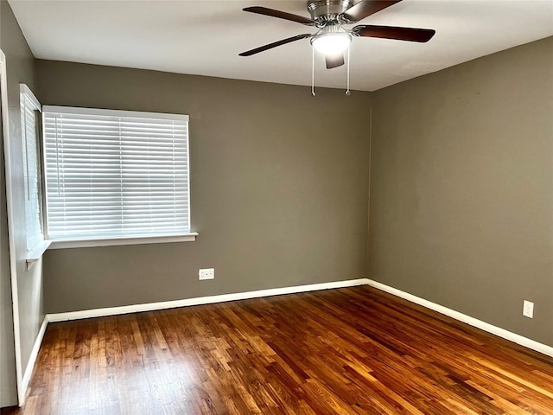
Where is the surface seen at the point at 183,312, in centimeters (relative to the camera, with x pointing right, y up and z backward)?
(-93, -105, -397)

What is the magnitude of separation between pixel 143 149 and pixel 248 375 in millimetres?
2382

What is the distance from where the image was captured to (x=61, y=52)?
3332 millimetres

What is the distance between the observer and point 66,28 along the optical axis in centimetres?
278

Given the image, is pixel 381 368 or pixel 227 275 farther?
pixel 227 275

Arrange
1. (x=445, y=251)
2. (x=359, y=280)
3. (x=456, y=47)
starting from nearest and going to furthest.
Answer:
(x=456, y=47), (x=445, y=251), (x=359, y=280)

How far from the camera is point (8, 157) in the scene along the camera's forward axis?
227 centimetres

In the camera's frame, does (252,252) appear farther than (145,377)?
Yes

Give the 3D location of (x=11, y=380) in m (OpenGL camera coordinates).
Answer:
(-1.54, -1.01, -2.30)

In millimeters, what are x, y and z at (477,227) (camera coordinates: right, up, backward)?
(1824, -184, -3592)

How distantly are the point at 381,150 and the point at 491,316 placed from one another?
217 cm

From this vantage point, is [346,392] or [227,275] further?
[227,275]

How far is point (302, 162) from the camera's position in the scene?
4594 mm

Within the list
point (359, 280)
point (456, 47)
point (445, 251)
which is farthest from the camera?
point (359, 280)

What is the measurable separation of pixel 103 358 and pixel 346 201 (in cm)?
312

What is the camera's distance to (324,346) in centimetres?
318

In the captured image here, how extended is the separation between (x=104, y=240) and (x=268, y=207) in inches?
67.7

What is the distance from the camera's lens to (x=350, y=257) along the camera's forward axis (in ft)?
16.2

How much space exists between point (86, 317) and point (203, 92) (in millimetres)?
2507

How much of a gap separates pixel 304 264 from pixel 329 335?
4.45ft

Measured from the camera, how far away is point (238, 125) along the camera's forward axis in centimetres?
427

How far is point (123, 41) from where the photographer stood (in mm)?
3047

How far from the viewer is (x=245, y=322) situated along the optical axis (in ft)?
12.1
